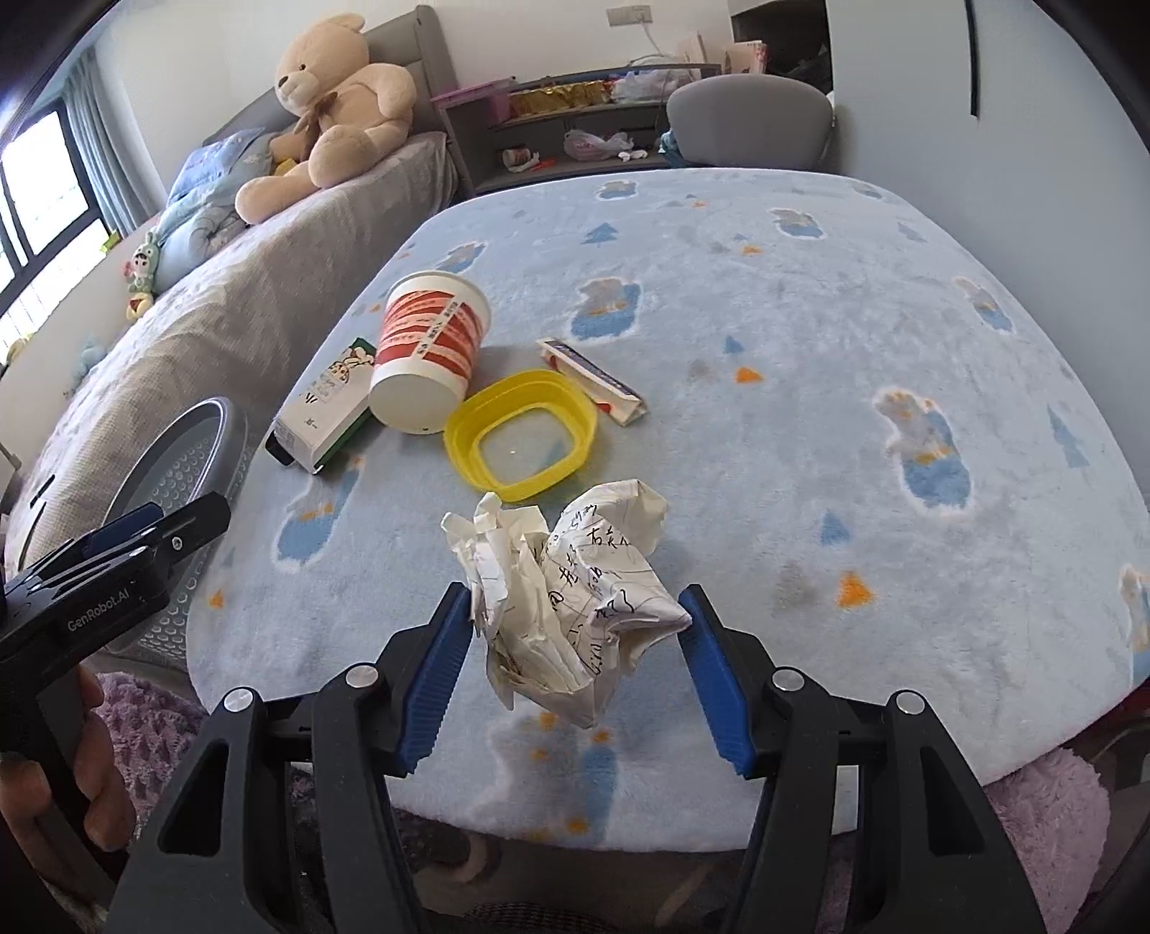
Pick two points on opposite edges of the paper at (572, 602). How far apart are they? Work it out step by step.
Real size ≈ 5.0 cm
Edge pixels: (475, 623), (662, 584)
Apparent size = √((662 - 475)² + (623 - 584)²) = 191 px
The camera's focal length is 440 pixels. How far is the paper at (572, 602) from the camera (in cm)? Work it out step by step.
Depth = focal length × real size / apparent size = 440 × 5.0 / 191 = 11.5 cm
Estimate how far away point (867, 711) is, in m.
0.07
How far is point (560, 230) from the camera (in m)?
0.40
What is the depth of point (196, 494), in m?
0.22
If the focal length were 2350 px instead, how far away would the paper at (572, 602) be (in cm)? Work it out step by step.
Depth = focal length × real size / apparent size = 2350 × 5.0 / 191 = 61.5 cm
